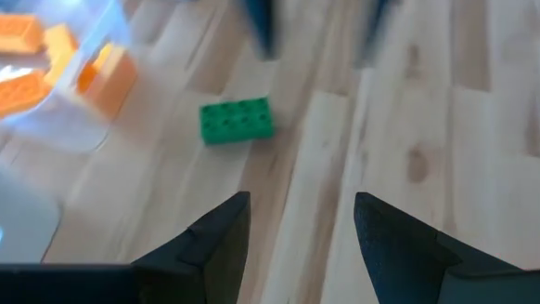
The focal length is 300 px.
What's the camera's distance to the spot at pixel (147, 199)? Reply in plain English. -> Roughly 27 cm.
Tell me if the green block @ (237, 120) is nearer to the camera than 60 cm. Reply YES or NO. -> YES
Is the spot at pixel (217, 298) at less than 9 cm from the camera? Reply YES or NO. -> YES
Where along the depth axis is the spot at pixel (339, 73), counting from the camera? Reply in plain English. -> I'd estimate 31 cm.
